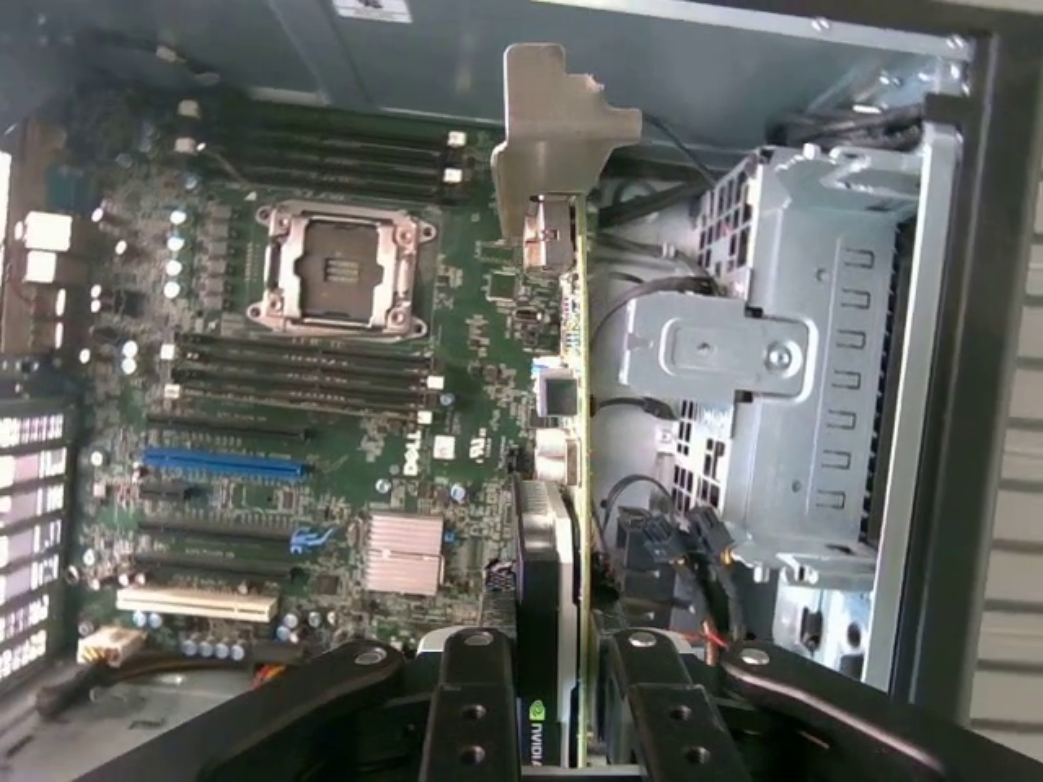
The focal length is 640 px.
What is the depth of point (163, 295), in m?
0.36
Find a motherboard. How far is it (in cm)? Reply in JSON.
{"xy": [310, 342], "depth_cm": 36.6}
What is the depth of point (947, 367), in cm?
23.1
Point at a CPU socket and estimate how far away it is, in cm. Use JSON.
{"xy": [338, 261], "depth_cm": 36.5}
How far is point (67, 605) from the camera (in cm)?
36.9
